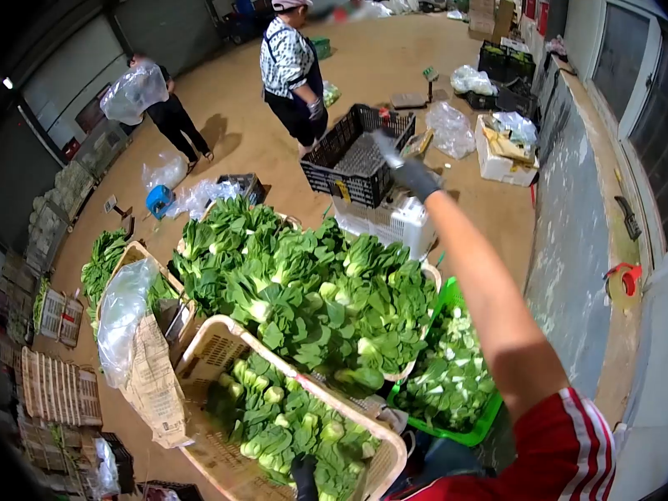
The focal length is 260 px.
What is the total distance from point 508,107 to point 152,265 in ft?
9.208

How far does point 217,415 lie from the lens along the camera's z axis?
0.714 m

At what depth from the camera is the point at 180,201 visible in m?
2.310

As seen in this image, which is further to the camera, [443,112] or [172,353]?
[443,112]

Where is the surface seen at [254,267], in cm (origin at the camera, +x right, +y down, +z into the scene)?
(-26.1, 5.6, 81.5)

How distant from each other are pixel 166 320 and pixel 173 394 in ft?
0.956

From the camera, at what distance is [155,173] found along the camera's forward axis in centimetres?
227.2

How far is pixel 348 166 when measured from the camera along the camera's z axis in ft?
4.667

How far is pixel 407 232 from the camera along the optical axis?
1.340m

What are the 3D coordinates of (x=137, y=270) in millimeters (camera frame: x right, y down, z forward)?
(-687, 69, 697)

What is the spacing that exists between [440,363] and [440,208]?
3.057 feet

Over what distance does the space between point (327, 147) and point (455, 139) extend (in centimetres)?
122.0

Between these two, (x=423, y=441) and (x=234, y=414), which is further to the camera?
(x=423, y=441)

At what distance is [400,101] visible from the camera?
237.9cm

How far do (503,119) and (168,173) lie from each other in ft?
10.771

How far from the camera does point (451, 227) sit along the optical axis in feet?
1.076

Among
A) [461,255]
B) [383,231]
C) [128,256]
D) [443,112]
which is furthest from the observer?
[443,112]

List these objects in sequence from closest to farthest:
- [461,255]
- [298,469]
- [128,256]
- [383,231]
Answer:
[461,255]
[298,469]
[128,256]
[383,231]

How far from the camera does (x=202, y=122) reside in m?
3.281

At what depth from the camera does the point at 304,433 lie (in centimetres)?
69.6

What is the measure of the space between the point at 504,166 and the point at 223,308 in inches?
79.41

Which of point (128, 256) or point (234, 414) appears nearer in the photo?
point (234, 414)

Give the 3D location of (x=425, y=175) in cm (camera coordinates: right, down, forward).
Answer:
(16.1, -13.5, 42.4)
